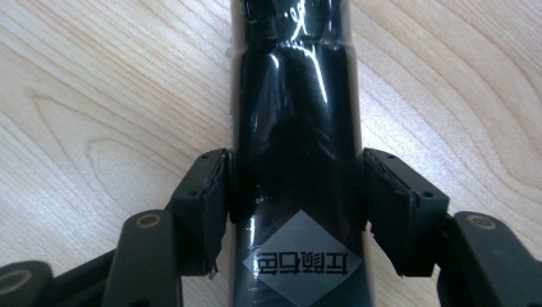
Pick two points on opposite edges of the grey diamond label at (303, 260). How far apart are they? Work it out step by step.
Actual size ≈ 2.2 cm
Opposite edges: (275, 289), (330, 234)
Size in pixels = √((330 - 275)² + (289 - 234)²) = 78 px
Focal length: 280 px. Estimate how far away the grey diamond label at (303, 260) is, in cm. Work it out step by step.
Depth = focal length · actual size / size in pixels = 280 · 2.2 / 78 = 7.9 cm
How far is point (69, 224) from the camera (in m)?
0.11
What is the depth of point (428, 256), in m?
0.07
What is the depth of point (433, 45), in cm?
11.4
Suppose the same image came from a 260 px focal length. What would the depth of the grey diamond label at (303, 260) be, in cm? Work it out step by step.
Depth = focal length · actual size / size in pixels = 260 · 2.2 / 78 = 7.3 cm
